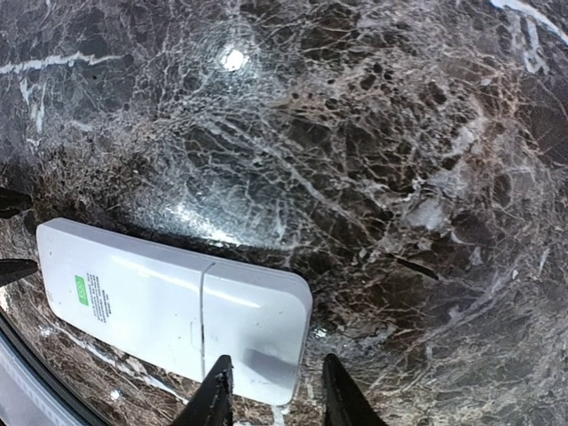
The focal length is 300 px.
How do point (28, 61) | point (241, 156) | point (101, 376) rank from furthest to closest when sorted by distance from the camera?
1. point (101, 376)
2. point (28, 61)
3. point (241, 156)

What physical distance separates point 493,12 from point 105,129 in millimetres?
161

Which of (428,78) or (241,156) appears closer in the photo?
(428,78)

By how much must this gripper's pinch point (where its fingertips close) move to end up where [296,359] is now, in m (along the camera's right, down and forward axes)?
(0.007, -0.002, 0.003)

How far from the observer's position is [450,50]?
7.8 cm

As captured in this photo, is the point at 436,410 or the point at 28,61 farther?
the point at 28,61

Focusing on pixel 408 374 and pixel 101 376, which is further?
pixel 101 376

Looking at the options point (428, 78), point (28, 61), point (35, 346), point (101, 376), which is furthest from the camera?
point (35, 346)

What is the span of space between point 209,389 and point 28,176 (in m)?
0.164

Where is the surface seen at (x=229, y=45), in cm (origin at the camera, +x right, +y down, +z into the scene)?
(-1.6, -6.0, 9.6)

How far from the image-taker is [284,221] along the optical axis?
0.105 metres

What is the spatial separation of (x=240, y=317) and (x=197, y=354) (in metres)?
0.029

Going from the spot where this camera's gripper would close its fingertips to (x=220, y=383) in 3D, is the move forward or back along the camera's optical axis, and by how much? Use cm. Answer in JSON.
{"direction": "back", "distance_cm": 2.0}

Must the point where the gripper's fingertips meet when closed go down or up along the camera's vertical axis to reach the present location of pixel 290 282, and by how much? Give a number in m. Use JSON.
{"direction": "up", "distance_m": 0.029}

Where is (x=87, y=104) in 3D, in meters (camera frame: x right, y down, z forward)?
(-0.088, -0.051, 0.118)

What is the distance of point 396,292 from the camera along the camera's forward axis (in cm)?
10.0

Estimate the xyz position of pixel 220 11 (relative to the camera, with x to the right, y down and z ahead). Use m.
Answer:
(-0.020, -0.074, 0.094)

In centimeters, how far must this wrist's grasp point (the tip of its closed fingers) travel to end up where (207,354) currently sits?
2.9

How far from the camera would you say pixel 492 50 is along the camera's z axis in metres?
0.073

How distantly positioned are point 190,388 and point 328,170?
129 millimetres

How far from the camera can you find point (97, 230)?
0.118m

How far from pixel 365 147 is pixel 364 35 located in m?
0.038

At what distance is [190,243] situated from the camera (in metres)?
0.117

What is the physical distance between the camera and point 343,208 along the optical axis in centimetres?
9.9

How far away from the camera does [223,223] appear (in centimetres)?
11.1

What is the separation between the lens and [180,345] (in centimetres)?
10.8

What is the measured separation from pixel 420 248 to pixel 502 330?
5.4 cm
